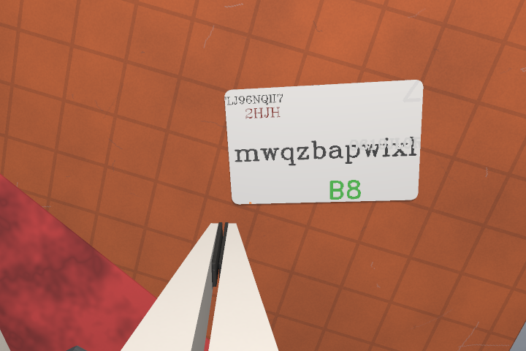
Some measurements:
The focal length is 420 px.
[request] Q: Based on the wrist camera image, which vertical direction must the end effector shift to point directly at the card?
[reply] up
[request] in my own camera frame should I move up or down so I'm pointing straight at the point at x=183, y=254
[reply] down
[request] The point at x=208, y=191 sideways from the fingers: how far, in inches? Count right as positive.
[reply] -0.5
[request] In which lateral direction, left or right, does the point at x=139, y=186 sit relative to the gripper?
[reply] left
